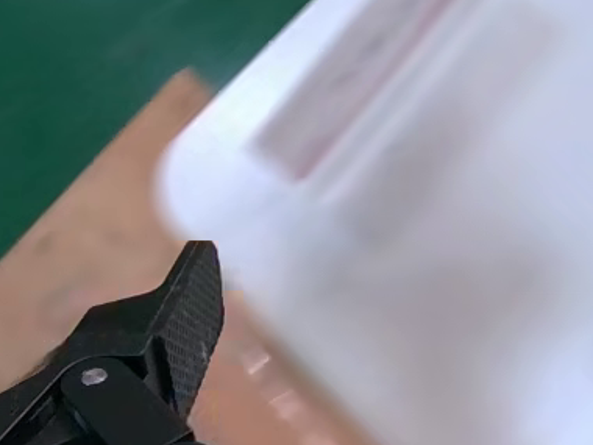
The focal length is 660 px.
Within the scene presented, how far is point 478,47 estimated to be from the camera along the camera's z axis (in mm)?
302

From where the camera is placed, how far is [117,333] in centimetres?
12.5

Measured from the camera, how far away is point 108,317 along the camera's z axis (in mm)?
131

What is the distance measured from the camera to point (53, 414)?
11.2 cm

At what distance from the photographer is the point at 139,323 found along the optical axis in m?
0.128

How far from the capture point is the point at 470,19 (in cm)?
30.3

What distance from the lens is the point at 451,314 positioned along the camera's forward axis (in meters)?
0.285

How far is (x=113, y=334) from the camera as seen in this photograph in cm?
12.5
